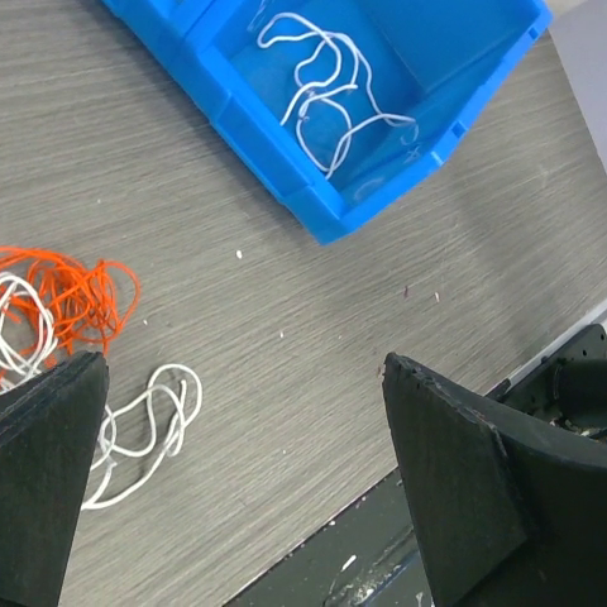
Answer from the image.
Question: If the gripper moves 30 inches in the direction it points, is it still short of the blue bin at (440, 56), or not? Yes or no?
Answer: No

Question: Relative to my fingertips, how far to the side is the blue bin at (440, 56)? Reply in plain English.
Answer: Close to 6.5 inches to the right.

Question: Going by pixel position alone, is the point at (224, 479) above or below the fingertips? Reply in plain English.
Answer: The point at (224, 479) appears below the fingertips in the image.

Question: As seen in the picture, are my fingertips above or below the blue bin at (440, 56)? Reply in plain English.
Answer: The fingertips appear below the blue bin at (440, 56) in the picture.

